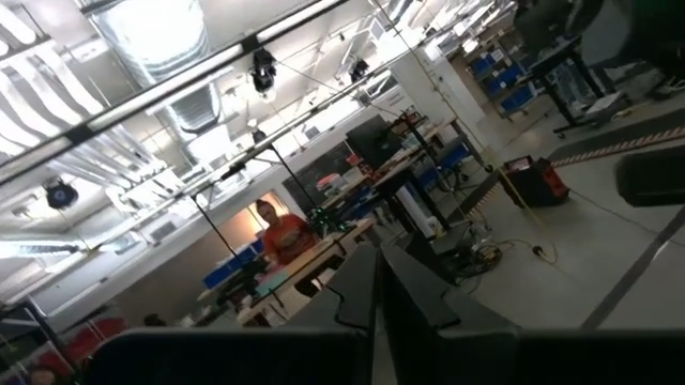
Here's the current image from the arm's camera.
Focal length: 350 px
The surface at (189, 140) — depth?
A: 4.1 m
B: 2.1 m
Answer: A
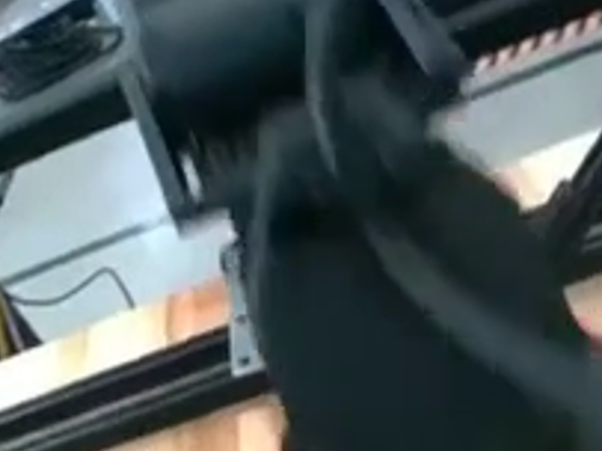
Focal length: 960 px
The surface at (48, 280) — depth?
A: 3.0 m
B: 1.6 m
C: 5.4 m
D: 0.9 m
Answer: A
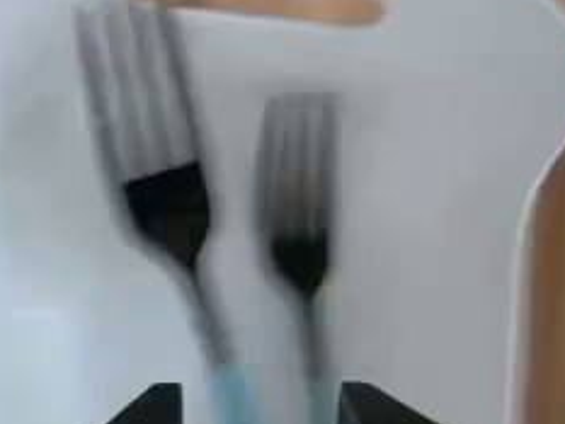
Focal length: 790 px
The surface at (326, 127) — depth? Roughly is fine.
Answer: 0.2 m.
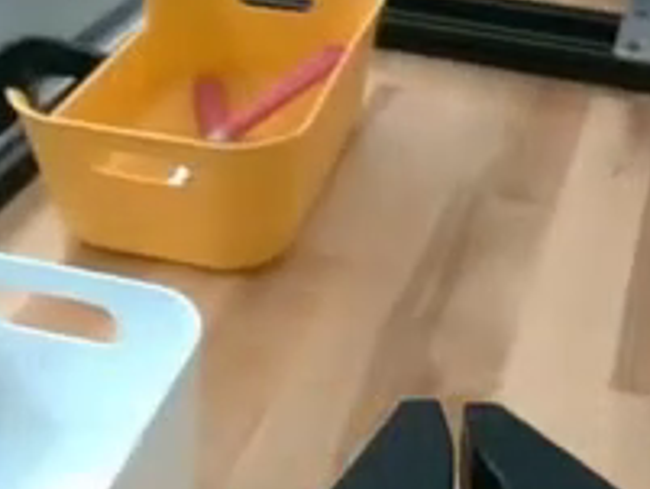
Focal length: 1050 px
The surface at (56, 315) — depth? Roughly is fine.
Answer: 0.4 m.
